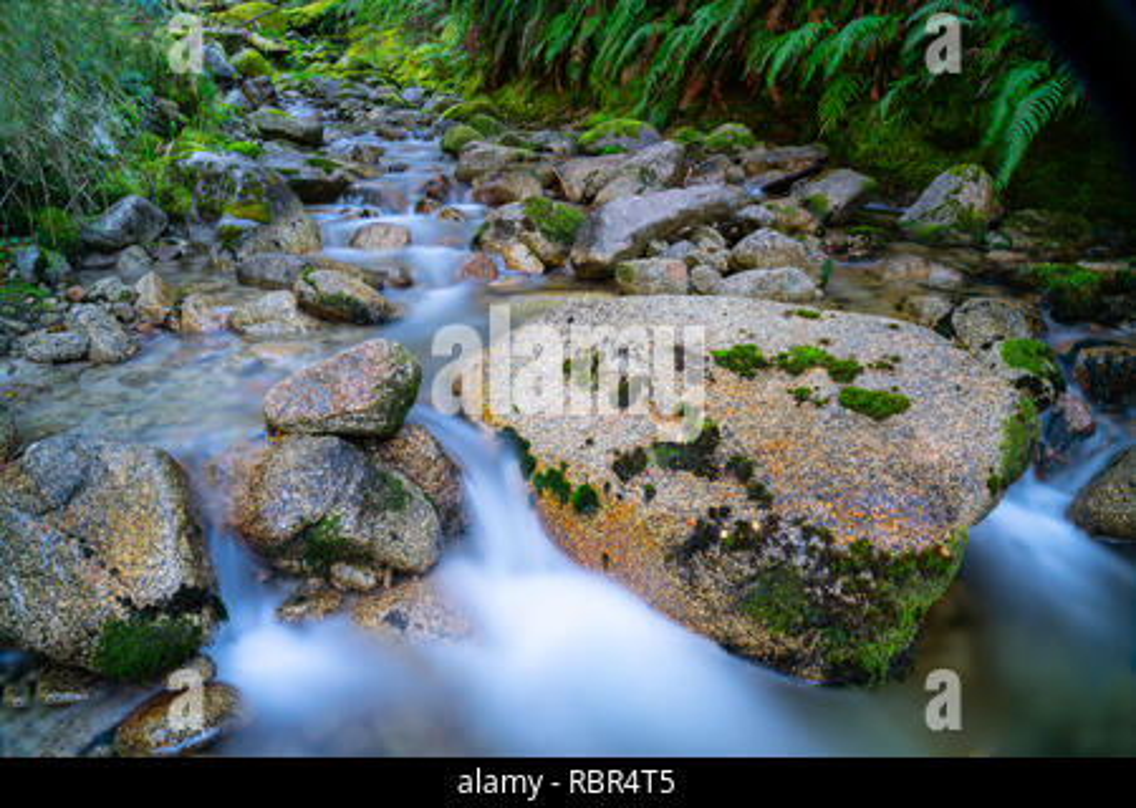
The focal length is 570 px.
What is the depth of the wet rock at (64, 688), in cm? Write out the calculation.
Endpoints: (34, 686), (102, 686)
True span ≈ 24.8 cm
Span in pixels = 102 − 34 = 68 px
Depth = focal length × true span ÷ span in pixels = 570 × 24.8 ÷ 68 = 207.9 cm
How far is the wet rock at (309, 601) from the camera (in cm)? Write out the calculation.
Endpoints: (276, 608), (343, 599)
True span ≈ 30.6 cm
Span in pixels = √((343 − 276)² + (608 − 599)²) = 68 px
Depth = focal length × true span ÷ span in pixels = 570 × 30.6 ÷ 68 = 256.5 cm
